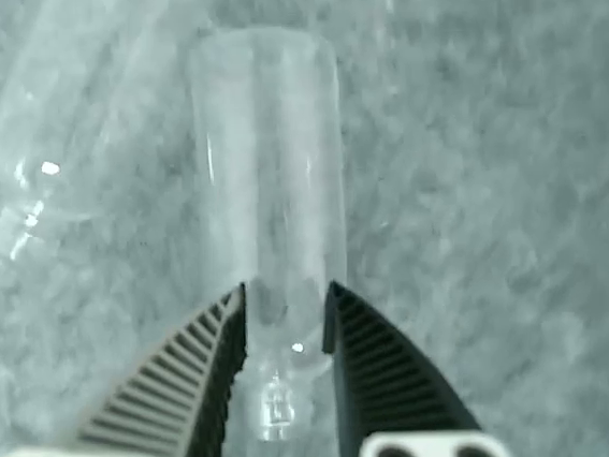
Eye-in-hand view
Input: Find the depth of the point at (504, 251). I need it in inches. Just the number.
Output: 6.6
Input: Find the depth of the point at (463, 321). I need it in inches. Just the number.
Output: 6.6
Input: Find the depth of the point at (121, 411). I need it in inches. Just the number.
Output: 3.4
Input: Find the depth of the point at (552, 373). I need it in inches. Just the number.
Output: 6.6
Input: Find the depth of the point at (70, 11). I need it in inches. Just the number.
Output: 6.2
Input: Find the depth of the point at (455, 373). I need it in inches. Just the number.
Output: 6.6
